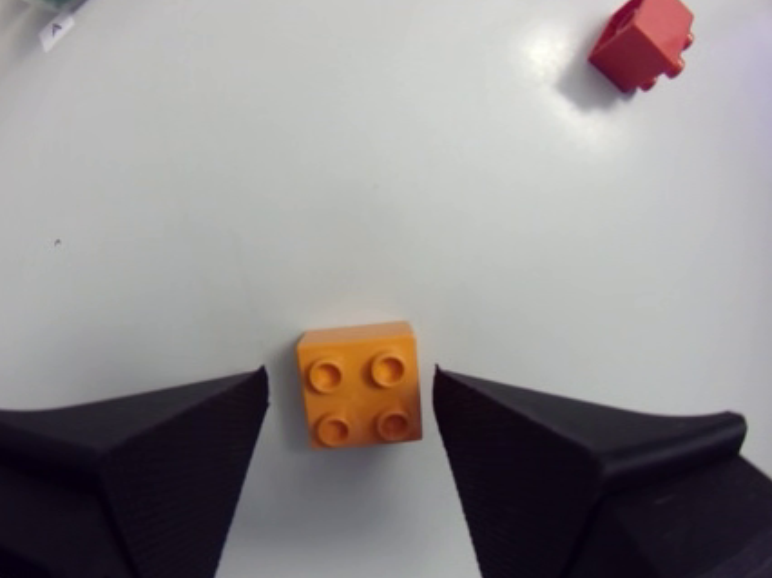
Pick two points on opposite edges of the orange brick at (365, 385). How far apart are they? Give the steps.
Physical size ≈ 2.9 cm
Opposite edges: (301, 392), (417, 380)
Size in the image = √((417 − 301)² + (392 − 380)²) = 117 px
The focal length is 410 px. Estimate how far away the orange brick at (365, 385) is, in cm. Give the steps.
Distance from the camera = focal length × physical size / size in the image = 410 × 2.9 / 117 = 10.2 cm
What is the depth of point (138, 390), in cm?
13.0
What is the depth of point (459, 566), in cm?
13.1
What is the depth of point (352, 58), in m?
0.12
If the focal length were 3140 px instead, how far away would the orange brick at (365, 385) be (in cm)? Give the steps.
Distance from the camera = focal length × physical size / size in the image = 3140 × 2.9 / 117 = 77.8 cm
